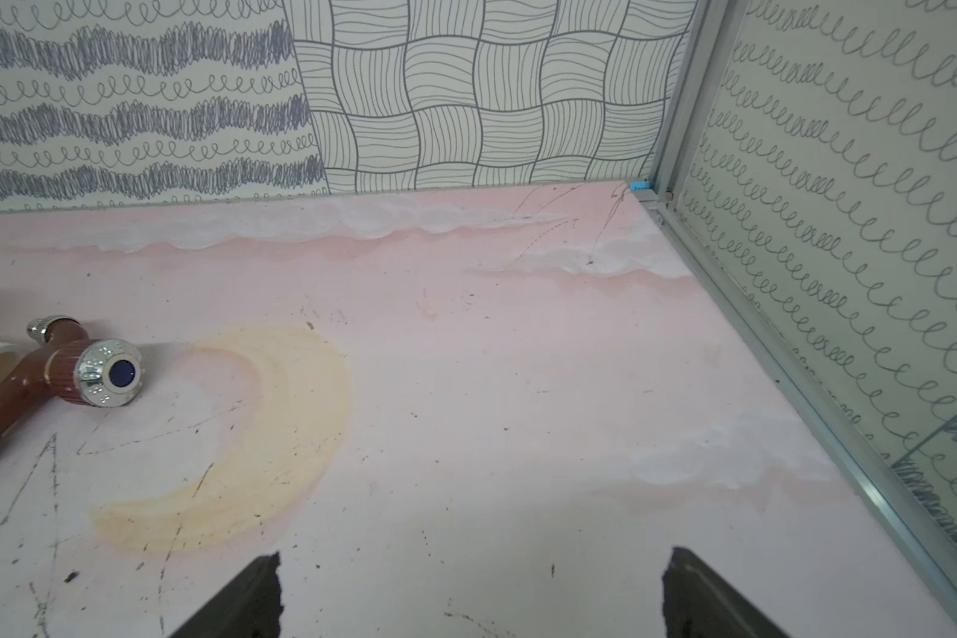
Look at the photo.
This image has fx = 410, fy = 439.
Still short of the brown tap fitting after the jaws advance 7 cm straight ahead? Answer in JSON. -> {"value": true}
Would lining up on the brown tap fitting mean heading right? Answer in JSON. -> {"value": false}
